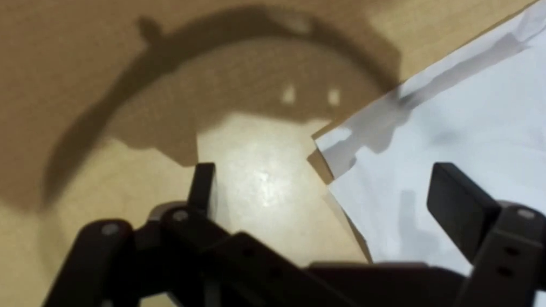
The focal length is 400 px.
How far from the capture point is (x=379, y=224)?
209 mm

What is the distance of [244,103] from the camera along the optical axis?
0.589ft

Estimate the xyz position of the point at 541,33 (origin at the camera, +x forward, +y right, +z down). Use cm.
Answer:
(19.9, 13.1, -5.9)

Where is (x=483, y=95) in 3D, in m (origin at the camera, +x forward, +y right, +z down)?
(0.197, 0.101, -0.028)

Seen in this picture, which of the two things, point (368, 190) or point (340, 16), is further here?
point (368, 190)

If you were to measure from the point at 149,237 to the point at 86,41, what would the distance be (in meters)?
0.09

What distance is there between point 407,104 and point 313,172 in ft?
0.18

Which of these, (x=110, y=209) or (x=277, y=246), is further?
(x=277, y=246)

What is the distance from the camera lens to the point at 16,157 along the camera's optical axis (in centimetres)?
16.3

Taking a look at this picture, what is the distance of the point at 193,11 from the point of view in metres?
0.16

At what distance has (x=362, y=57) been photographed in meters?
0.19

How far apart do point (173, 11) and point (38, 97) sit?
2.61 inches

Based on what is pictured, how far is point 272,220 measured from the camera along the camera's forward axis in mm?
201

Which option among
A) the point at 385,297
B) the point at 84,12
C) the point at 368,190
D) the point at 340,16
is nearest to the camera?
the point at 385,297

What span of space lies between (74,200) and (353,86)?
0.14 m

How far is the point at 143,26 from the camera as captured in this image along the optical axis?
160mm

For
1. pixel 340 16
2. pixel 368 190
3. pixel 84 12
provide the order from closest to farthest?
pixel 84 12, pixel 340 16, pixel 368 190

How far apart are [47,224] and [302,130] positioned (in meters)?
0.12

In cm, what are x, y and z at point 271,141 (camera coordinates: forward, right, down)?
(18.8, -0.1, -0.6)

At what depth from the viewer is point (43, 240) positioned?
177 mm

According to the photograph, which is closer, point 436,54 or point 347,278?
point 347,278

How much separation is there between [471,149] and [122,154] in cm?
17.1

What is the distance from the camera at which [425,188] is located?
0.21 m
